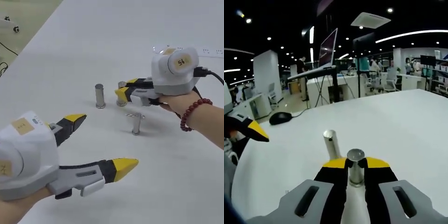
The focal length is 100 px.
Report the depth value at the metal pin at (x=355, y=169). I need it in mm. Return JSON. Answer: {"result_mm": 101}
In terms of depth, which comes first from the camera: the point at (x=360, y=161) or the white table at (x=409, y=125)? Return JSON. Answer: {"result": "point at (x=360, y=161)"}
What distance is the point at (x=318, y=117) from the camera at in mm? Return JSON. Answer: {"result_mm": 348}
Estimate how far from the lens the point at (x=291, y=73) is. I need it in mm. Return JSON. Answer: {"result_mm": 4978}
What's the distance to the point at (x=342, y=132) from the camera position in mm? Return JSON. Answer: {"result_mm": 251}
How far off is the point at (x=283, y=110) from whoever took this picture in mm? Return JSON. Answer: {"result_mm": 2972}
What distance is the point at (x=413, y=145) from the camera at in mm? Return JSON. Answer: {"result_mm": 153}
